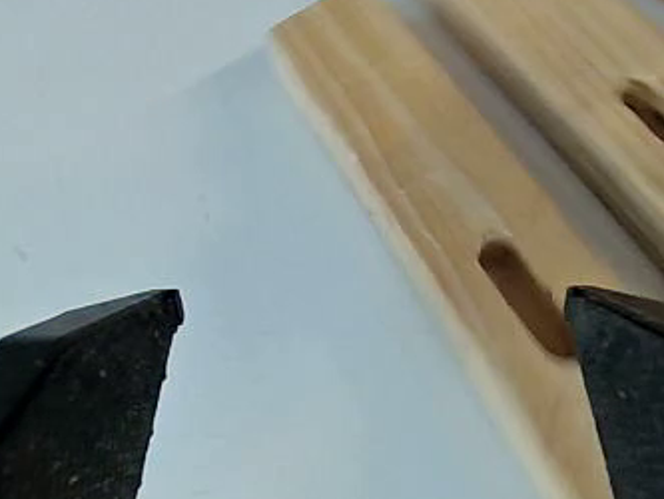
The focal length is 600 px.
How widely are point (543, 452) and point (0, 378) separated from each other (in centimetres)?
9.2

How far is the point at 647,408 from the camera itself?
0.072m

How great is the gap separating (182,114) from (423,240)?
0.091m

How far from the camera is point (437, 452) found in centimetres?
12.9

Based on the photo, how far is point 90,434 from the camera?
74mm

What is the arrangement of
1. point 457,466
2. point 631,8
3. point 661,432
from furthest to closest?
point 631,8, point 457,466, point 661,432

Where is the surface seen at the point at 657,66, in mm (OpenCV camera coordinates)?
(82, -46, 150)

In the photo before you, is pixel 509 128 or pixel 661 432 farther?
pixel 509 128

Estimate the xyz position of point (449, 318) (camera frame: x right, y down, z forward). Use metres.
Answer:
(0.026, 0.015, 0.133)

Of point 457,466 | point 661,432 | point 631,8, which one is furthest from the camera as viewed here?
point 631,8

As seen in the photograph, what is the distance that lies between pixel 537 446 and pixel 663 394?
0.050 metres

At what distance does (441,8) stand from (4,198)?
14.1cm

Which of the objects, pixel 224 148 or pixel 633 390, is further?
pixel 224 148

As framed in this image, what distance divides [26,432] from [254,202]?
11.2cm

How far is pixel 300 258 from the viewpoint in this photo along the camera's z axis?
15.8 centimetres

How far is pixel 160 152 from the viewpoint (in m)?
0.182

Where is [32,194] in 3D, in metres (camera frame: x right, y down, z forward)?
(-0.086, -0.016, 0.179)

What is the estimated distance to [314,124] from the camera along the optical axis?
0.173 meters

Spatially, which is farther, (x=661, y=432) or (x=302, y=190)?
(x=302, y=190)

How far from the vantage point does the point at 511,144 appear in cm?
16.6

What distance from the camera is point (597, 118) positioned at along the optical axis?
0.147 metres

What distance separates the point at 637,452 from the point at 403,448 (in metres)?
0.062

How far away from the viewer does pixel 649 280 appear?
0.142m
